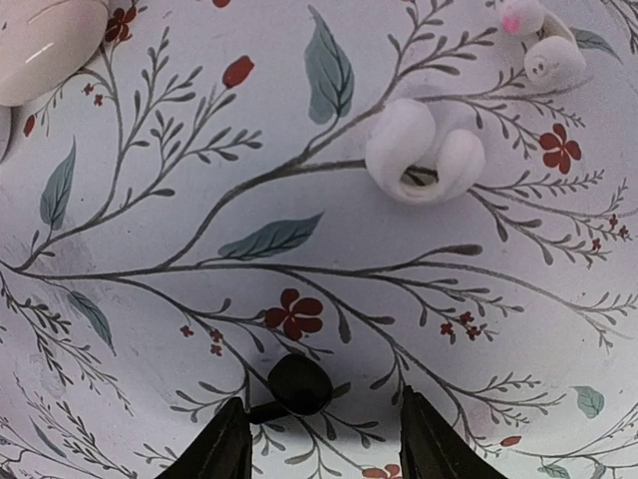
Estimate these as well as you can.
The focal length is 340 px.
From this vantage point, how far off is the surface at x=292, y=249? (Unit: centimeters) 8.7
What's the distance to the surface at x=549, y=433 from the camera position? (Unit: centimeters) 9.3
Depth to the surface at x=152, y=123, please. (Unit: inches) 3.3
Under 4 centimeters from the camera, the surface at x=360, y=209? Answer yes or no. no
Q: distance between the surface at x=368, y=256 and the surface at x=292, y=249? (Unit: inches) 0.8
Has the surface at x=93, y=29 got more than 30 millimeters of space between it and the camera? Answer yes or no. yes
